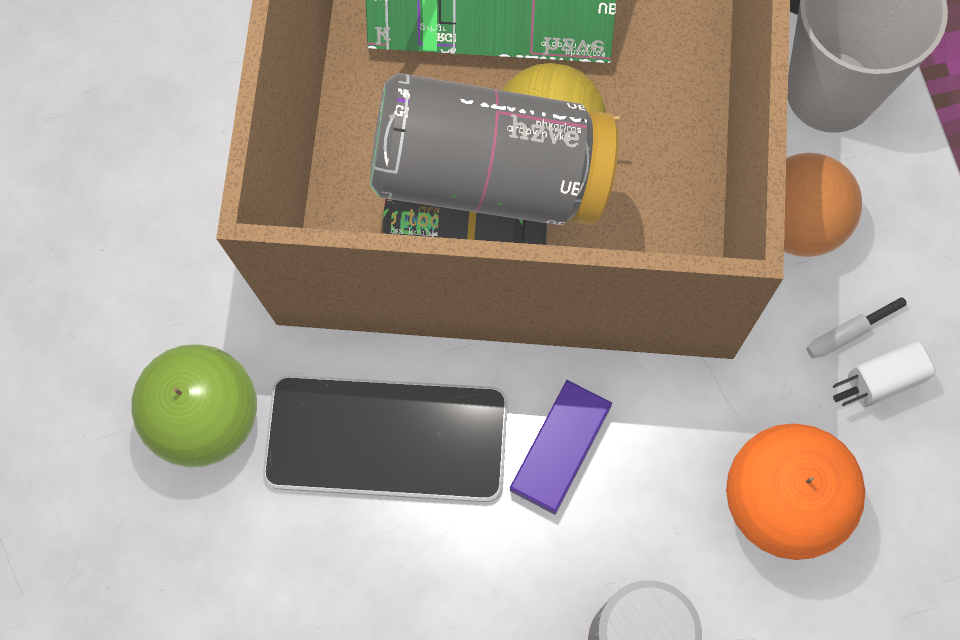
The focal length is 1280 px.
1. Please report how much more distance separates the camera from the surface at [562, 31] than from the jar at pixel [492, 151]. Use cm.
14.2
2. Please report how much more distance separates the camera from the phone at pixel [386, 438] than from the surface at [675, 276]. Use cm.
13.8
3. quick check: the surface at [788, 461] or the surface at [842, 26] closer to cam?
surface at [788, 461]
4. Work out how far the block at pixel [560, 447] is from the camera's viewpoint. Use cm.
79.9
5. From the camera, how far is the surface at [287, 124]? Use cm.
79.1
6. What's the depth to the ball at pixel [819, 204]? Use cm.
78.6
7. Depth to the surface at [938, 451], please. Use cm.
80.6
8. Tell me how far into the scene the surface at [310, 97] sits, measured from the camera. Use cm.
85.4
